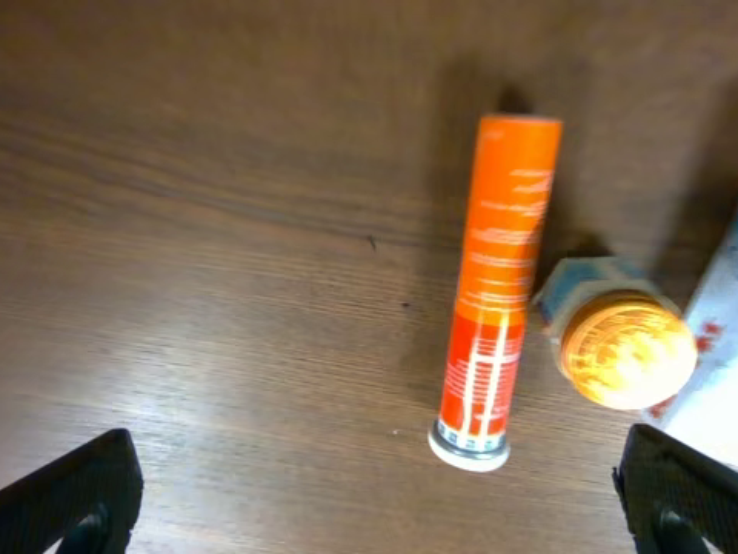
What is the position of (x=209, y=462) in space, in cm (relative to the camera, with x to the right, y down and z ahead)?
(-8.0, 9.4, 25.5)

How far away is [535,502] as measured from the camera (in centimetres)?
23.7

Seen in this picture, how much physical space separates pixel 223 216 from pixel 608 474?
20.8 centimetres

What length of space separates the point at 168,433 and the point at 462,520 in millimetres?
153

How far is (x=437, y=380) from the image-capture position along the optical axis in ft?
0.73

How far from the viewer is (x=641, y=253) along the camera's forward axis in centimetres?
19.0

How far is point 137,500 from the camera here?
0.10m

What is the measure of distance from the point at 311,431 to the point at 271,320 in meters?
0.06

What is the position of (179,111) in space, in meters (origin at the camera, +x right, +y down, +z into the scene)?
(-0.074, -0.065, 0.197)

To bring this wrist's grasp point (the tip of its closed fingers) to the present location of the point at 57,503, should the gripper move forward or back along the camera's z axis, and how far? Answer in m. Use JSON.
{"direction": "back", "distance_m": 0.022}

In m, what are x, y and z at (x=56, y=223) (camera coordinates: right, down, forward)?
(-0.137, -0.023, 0.221)

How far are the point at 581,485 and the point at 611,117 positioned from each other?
165mm

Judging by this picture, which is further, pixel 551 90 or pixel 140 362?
pixel 140 362

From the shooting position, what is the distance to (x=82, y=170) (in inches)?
8.30

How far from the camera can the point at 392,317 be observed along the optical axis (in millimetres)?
214

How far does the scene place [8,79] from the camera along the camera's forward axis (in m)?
0.20

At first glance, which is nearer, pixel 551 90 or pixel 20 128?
pixel 551 90

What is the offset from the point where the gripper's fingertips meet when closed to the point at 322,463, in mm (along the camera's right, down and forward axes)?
(-25, 58, 151)

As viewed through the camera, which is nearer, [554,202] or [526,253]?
[526,253]

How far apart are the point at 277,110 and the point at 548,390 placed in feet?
0.53

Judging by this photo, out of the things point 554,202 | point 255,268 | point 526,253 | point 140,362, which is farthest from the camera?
point 140,362

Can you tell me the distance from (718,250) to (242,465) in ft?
0.77

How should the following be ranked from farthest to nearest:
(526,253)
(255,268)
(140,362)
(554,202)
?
(140,362), (255,268), (554,202), (526,253)

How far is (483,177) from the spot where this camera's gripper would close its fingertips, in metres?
0.10

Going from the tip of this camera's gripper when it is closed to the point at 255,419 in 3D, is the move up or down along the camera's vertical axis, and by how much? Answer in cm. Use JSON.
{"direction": "down", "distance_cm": 3.4}

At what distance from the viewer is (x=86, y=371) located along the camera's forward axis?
246mm

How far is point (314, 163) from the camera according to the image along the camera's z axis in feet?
0.65
